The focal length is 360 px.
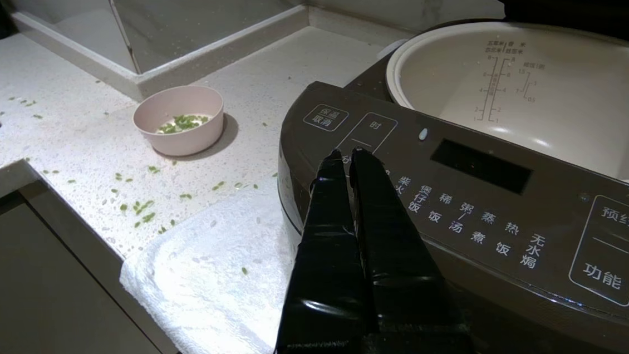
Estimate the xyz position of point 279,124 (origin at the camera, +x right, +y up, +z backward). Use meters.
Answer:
(-0.053, 0.078, -0.536)

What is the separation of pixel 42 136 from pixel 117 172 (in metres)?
0.17

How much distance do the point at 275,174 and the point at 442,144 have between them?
0.29m

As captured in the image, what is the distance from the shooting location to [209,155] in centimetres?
48.8

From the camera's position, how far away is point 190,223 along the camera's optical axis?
39.4 cm

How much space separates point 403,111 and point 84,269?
705 mm

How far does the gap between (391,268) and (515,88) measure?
1.253ft

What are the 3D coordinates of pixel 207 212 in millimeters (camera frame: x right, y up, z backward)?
(-121, -41, -405)

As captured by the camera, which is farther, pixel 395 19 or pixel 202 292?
pixel 395 19

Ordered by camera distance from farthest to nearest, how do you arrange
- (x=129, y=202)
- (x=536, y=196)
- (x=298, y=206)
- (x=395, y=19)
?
(x=395, y=19)
(x=129, y=202)
(x=298, y=206)
(x=536, y=196)

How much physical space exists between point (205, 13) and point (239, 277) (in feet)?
1.56

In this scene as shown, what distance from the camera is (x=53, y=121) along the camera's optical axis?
1.827ft

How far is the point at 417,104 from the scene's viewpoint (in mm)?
347

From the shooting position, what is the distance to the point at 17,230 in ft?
1.79

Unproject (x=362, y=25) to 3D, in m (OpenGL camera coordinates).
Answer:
(0.099, 0.313, -0.734)

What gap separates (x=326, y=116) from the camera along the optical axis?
198 millimetres

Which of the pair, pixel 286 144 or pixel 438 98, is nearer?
pixel 286 144

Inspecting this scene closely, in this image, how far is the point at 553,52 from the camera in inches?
13.58

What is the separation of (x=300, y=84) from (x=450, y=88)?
302mm

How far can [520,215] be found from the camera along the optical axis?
0.14 meters

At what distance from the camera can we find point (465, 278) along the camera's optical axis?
0.13 metres

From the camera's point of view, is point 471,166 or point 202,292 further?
point 202,292

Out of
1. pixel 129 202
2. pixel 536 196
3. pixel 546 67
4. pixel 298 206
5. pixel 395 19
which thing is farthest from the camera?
pixel 395 19
